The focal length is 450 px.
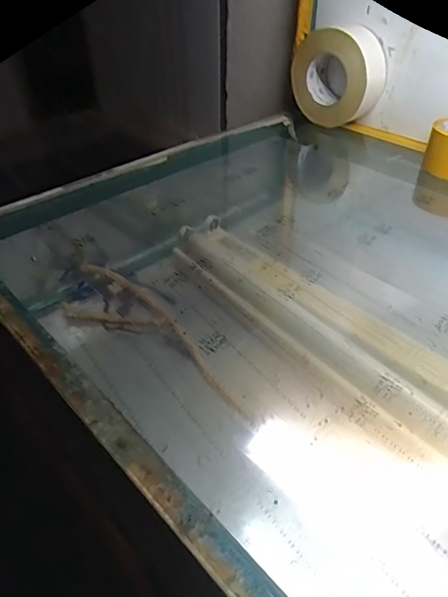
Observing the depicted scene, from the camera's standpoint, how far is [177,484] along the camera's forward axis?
279 mm

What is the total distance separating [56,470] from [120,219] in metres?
0.376

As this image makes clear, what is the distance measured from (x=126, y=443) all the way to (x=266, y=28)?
94.0 cm

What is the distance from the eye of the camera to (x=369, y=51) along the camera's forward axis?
664 mm

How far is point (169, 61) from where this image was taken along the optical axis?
4.112ft

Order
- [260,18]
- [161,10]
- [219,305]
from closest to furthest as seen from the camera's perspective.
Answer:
1. [219,305]
2. [260,18]
3. [161,10]

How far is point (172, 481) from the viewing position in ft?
0.923

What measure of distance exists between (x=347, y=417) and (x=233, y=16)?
3.069 feet

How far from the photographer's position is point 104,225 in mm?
685

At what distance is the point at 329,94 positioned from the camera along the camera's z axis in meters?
0.764

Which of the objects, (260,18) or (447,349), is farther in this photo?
(260,18)

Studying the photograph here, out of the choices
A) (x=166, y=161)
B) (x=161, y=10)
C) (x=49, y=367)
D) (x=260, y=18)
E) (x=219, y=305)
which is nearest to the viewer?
(x=49, y=367)

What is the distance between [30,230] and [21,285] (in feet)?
0.367

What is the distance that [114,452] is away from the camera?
0.302 m

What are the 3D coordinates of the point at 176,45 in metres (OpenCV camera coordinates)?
(-0.129, -0.687, 1.218)

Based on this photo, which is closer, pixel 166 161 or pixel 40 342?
pixel 40 342

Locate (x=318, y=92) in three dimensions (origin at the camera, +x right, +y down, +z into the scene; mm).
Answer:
(159, -348, 757)

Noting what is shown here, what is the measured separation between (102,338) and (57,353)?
25.7 cm

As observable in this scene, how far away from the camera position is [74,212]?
60.7 cm

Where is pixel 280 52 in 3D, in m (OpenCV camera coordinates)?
(0.122, -0.535, 0.973)

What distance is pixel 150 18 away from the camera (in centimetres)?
116.6

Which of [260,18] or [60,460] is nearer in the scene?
[60,460]

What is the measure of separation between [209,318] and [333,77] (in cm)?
55.9
